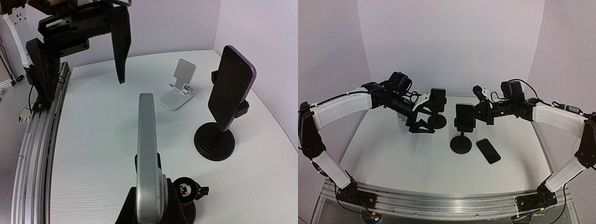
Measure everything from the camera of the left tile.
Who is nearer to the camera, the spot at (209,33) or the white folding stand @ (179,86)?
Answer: The nearer one is the white folding stand @ (179,86).
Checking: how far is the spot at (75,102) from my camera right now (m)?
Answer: Depth: 0.52 meters.
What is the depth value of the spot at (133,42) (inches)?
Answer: I'd say 27 inches.
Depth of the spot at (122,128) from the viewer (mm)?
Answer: It's about 434 millimeters away.
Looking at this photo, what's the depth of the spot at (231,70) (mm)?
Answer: It's about 207 millimeters away.
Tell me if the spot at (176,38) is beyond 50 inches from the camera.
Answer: No.
